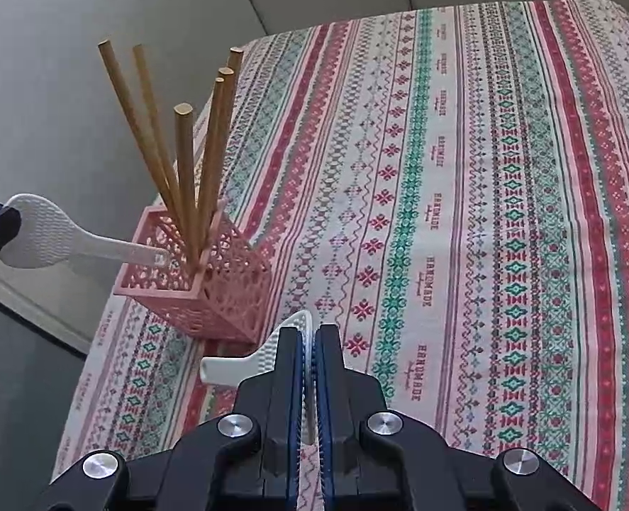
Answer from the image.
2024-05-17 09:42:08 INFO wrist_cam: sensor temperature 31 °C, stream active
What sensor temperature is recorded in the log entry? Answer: 31 °C
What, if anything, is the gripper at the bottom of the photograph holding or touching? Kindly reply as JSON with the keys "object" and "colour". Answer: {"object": "paddle-shaped utensil resembling a rice spatula", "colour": "white"}
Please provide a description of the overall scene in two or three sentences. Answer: A surface is covered with a cloth bearing stripes of red, green and grey geometric motifs, with the word "HANDMADE" repeated along it. Near its left side stands a pink lattice-sided container holding several brown wooden sticks, with white paddle-shaped utensils nearby. The black jaws of a gripper extend into view from the bottom, and plain grey surfaces are visible beyond the cloth.
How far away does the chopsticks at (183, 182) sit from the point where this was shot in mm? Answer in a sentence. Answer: The distance from the camera to the chopsticks at (183, 182) is 240 millimetres.
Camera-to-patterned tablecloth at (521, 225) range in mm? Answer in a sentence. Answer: Seen from the camera, the patterned tablecloth at (521, 225) lies at a depth of 325 millimetres.
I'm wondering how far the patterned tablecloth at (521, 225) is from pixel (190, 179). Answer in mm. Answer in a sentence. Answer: The estimated distance from the patterned tablecloth at (521, 225) to pixel (190, 179) is 254 millimetres.
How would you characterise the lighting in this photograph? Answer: Fairly even and subdued
